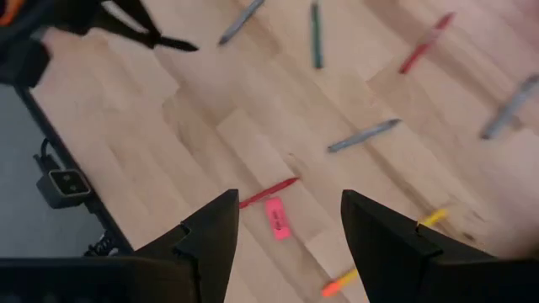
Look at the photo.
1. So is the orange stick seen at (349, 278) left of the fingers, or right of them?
Right.
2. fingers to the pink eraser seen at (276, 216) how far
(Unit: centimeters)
~24 centimeters.
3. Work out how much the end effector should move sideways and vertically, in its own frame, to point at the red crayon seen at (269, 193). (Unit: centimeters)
1 centimeter to the left and 11 centimeters down.
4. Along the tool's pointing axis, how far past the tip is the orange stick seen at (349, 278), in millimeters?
~150 millimeters.
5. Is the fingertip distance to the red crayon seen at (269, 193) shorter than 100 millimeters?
No.
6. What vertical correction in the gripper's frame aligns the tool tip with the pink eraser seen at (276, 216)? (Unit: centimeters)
14 centimeters down.
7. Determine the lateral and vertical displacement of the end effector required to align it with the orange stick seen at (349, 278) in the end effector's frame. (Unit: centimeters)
9 centimeters to the right and 19 centimeters down.
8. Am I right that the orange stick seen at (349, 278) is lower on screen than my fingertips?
Yes.
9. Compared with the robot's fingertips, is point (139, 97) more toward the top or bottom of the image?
Point (139, 97) is nearer the top of the image than the robot's fingertips.
